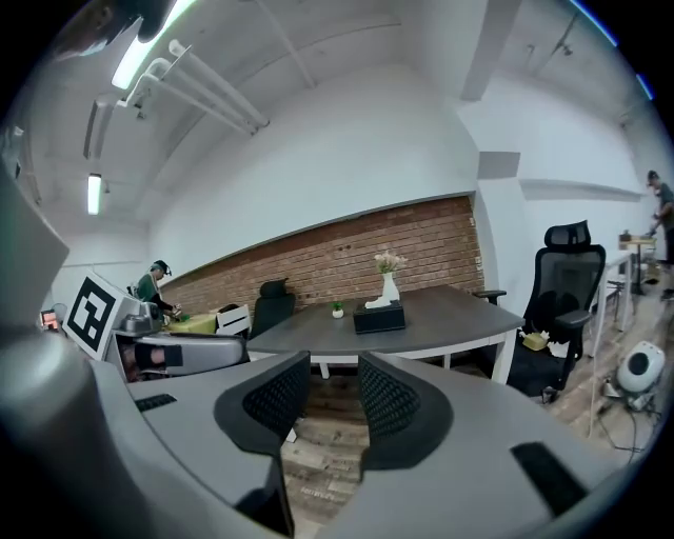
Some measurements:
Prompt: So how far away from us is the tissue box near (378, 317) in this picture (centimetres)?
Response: 61

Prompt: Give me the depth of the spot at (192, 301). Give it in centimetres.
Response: 204

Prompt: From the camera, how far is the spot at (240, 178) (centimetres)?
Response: 141

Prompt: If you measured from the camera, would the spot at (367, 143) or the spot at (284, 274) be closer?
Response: spot at (367, 143)

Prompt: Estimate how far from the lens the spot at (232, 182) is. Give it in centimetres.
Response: 145

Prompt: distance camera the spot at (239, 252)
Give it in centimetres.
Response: 156

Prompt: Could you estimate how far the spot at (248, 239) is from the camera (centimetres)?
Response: 143

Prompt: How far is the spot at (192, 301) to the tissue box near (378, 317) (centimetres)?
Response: 286

